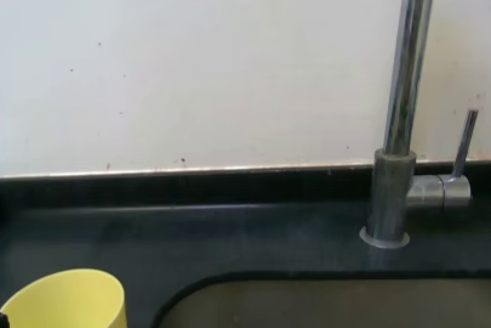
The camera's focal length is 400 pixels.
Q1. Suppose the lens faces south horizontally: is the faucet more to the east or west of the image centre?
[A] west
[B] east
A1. A

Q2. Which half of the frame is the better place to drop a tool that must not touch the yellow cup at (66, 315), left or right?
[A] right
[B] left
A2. A

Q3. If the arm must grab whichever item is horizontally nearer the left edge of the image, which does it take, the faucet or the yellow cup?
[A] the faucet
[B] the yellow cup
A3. B

